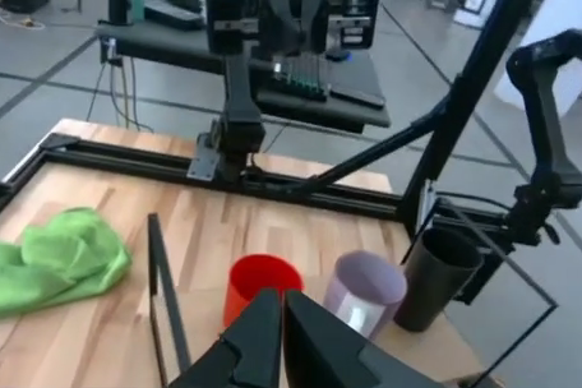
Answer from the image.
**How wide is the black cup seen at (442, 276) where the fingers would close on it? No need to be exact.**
7 cm.

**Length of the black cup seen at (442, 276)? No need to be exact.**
14 cm.

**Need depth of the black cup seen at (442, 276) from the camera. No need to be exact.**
50 cm.

